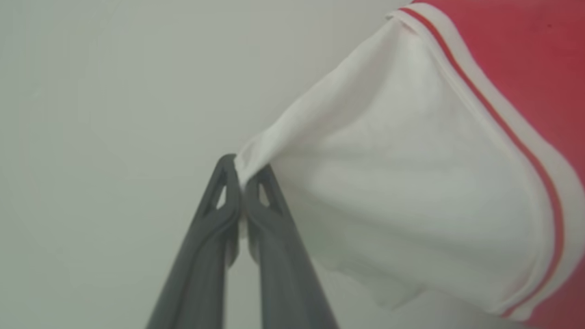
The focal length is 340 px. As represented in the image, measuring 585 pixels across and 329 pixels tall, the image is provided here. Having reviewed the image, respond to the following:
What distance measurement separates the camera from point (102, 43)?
0.247m

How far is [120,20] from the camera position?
0.799 feet

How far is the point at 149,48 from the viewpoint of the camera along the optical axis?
25.5cm

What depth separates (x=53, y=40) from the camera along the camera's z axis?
0.789 ft

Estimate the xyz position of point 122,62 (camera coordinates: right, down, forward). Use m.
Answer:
(-0.138, -0.083, 0.255)

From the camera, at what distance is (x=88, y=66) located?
252mm

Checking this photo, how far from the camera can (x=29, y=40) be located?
23.8cm

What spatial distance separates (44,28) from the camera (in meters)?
0.237

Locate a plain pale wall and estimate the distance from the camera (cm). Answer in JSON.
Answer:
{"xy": [27, 74], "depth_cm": 24.6}

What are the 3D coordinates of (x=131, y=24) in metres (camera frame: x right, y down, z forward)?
(-0.127, -0.111, 0.246)

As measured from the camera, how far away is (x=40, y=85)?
0.824ft
